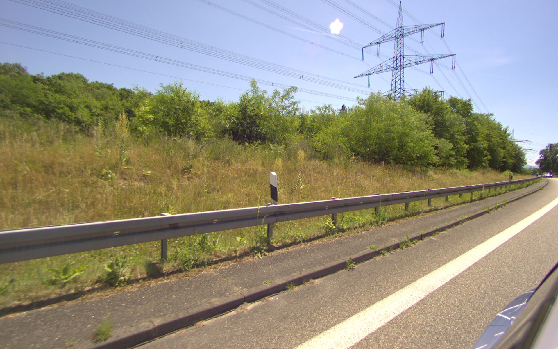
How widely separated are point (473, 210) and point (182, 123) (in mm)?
12729

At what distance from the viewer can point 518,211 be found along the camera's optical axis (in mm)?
10789

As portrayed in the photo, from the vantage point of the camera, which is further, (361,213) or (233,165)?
(233,165)

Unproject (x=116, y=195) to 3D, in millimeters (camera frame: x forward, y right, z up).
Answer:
(5755, -3167, -469)

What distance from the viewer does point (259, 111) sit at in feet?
56.3

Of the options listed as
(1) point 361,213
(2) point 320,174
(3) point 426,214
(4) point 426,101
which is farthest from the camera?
(4) point 426,101

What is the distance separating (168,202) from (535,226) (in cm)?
980

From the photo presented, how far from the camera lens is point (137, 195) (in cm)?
717

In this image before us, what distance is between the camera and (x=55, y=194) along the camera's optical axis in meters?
5.91

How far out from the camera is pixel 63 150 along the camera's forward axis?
820cm

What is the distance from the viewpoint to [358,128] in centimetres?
2005

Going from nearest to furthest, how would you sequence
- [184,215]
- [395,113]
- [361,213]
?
[184,215]
[361,213]
[395,113]

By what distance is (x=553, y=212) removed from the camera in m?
10.6

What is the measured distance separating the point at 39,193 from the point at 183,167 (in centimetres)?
392

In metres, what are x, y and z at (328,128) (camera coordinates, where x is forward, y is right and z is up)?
(19.28, 3.56, 2.70)

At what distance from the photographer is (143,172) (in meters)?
8.42

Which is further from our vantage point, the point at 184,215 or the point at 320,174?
the point at 320,174

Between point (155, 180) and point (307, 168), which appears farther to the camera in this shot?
point (307, 168)

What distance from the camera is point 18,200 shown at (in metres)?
5.84

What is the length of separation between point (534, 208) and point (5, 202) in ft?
55.5

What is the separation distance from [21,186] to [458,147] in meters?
38.7

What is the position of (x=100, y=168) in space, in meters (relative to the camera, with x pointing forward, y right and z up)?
(7.75, -4.69, 0.06)

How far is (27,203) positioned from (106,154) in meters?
3.10
